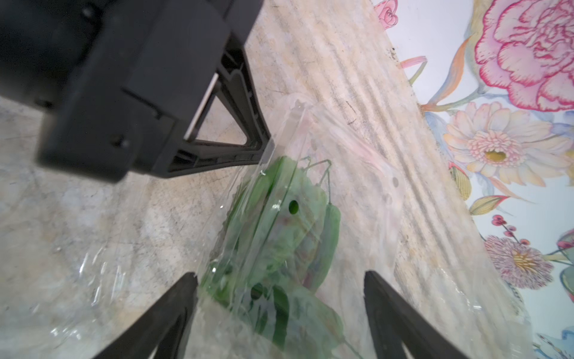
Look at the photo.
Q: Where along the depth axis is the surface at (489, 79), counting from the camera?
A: The z-distance from the camera to the surface at (489, 79) is 28.9cm.
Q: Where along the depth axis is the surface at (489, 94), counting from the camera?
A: The z-distance from the camera to the surface at (489, 94) is 29.5cm.
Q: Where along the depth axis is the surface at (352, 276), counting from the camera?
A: The z-distance from the camera to the surface at (352, 276) is 22.2cm.
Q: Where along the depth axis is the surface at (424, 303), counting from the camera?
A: The z-distance from the camera to the surface at (424, 303) is 26.4cm.
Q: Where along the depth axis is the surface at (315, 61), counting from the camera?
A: The z-distance from the camera to the surface at (315, 61) is 27.2cm.
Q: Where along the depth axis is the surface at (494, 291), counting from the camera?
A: The z-distance from the camera to the surface at (494, 291) is 35.0cm.
